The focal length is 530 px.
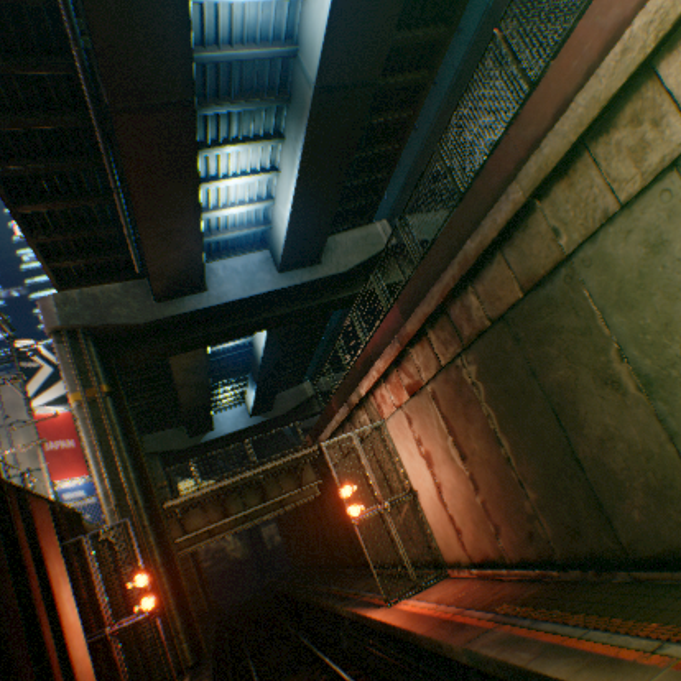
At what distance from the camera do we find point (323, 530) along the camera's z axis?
30.5m

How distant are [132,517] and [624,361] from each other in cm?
1875

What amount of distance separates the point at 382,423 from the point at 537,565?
6.74m

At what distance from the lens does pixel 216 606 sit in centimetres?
4436

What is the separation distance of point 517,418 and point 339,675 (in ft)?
30.1

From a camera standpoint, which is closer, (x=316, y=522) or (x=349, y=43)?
(x=349, y=43)

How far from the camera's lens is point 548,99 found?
7.41 metres

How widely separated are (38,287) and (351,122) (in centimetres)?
5782

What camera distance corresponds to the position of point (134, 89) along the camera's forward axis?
13.4 m

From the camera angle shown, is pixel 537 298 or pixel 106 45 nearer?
pixel 537 298

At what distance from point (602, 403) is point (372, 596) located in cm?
1194

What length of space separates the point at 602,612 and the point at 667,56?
23.7 feet

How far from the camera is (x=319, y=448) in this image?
24.6m

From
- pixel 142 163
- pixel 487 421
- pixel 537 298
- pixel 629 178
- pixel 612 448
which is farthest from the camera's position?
pixel 142 163

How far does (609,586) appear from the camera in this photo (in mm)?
8092

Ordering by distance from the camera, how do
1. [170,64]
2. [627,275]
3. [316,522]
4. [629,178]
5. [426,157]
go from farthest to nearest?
1. [316,522]
2. [426,157]
3. [170,64]
4. [627,275]
5. [629,178]

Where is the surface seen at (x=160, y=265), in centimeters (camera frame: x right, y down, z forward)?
(-672, -278, 2074)

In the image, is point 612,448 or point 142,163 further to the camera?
point 142,163

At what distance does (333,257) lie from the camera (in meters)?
25.8

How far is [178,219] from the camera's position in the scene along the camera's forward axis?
18618mm

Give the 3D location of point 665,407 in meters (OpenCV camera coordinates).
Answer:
(4.38, 0.90, 6.70)

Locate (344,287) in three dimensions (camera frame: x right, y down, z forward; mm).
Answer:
(328, -2653, 26916)

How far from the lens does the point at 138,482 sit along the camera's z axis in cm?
2083
